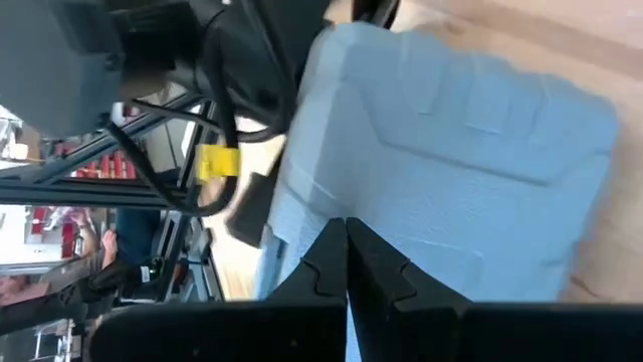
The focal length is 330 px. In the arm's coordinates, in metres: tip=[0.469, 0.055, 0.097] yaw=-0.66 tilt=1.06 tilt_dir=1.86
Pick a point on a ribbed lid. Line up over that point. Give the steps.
Ribbed lid: at (453, 172)
Spot straight below the gripper: (399, 238)
Offset right in the image ≈ 0.016 m
Offset up in the image ≈ 0.024 m
Image right, in the arm's axes = (cos(yaw), sin(yaw)) = (cos(-0.66), sin(-0.66)) = (0.790, -0.613)
Image up, in the arm's axes = (-sin(yaw), cos(yaw)) = (0.613, 0.790)
Move = offset right × image right + offset up × image up = 0.016 × (0.790, -0.613) + 0.024 × (0.613, 0.790) = (0.027, 0.009) m
New position = tip + move = (0.469, 0.055) + (0.027, 0.009) = (0.496, 0.064) m
Distance to move = √(0.027² + 0.009²) = 0.028 m
Lined up to begin with (within 0.02 m)? 0.028 ≥ 0.02, so no
